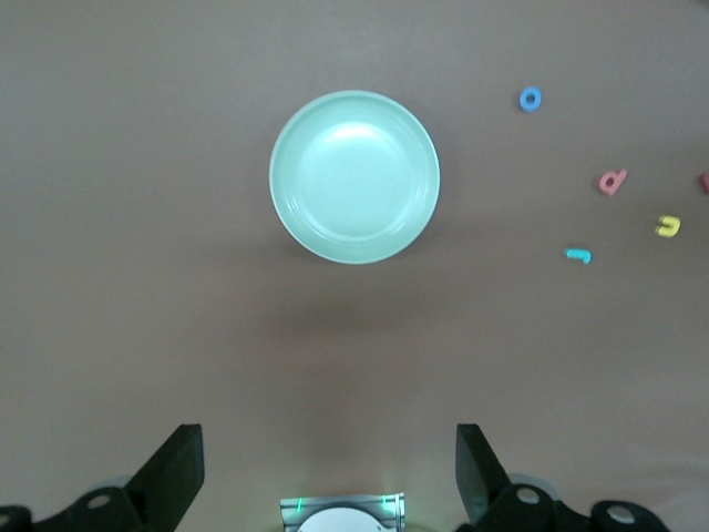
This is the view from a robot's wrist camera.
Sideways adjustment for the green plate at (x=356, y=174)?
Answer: Right by 0.7 cm.
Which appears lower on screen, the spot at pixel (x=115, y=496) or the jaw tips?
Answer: The spot at pixel (x=115, y=496).
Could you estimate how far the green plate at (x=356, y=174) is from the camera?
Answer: 51.8 cm.
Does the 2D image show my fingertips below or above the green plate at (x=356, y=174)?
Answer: Below.
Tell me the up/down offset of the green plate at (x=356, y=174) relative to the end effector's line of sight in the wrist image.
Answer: Up by 14.7 cm.
